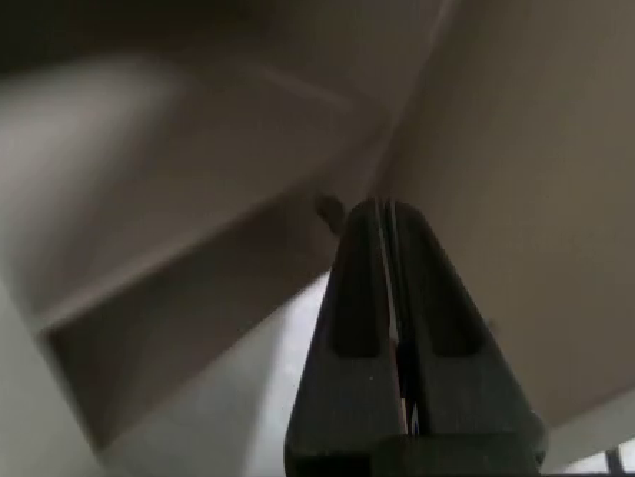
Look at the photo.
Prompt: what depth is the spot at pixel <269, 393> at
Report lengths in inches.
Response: 28 in

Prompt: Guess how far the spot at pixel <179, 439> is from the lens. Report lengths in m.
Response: 0.64 m

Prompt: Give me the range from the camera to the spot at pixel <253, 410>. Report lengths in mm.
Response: 699 mm

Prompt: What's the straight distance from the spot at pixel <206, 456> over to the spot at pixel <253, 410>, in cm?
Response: 9 cm

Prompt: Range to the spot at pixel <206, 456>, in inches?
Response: 25 in

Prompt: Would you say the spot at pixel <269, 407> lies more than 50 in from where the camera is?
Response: no

